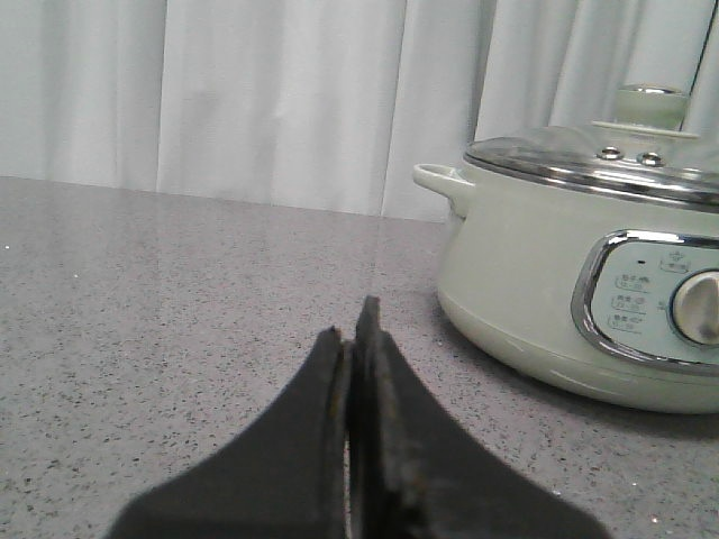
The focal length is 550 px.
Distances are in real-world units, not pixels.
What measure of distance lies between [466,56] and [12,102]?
1.959 ft

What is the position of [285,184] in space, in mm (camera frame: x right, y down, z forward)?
(-105, -84, 775)

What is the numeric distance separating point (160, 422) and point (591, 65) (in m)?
0.704

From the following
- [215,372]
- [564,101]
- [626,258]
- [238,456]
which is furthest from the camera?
[564,101]

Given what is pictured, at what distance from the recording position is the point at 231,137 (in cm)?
74.7

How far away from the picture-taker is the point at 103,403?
0.938 feet

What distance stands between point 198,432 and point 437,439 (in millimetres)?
226

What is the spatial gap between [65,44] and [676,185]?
2.347ft

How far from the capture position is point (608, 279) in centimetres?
29.6

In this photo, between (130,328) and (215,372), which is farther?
(130,328)

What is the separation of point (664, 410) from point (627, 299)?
7.7 centimetres

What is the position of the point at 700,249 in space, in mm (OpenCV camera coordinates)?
(173, 3, 283)

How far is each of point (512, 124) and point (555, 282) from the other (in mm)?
491

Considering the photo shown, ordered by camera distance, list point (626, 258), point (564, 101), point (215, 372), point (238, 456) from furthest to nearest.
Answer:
point (564, 101)
point (215, 372)
point (626, 258)
point (238, 456)

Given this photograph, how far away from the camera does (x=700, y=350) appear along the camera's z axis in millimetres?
289

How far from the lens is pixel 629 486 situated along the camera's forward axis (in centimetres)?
26.8

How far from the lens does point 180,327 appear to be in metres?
0.380

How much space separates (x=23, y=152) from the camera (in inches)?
29.25

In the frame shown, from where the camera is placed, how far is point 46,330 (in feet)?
1.166

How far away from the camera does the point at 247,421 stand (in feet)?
0.970

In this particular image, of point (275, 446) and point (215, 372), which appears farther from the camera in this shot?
point (215, 372)

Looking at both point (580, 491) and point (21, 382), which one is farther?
point (21, 382)

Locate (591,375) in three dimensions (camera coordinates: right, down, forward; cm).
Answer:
(13.1, 7.4, 31.4)
